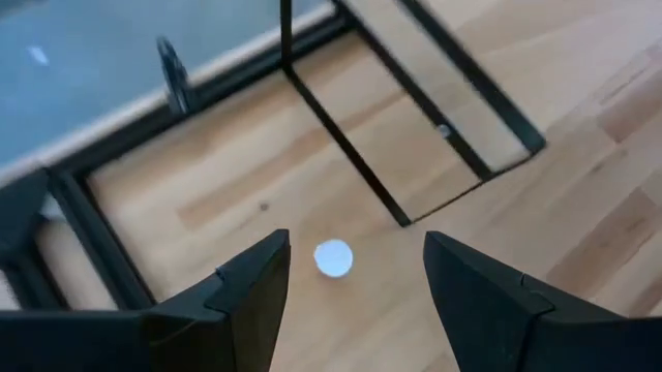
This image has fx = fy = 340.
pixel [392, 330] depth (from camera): 28.2 centimeters
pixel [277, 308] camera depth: 8.9 centimeters
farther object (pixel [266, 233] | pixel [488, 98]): pixel [266, 233]
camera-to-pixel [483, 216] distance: 32.1 centimeters
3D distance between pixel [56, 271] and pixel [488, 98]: 32.4 centimeters
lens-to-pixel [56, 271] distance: 25.9 centimeters
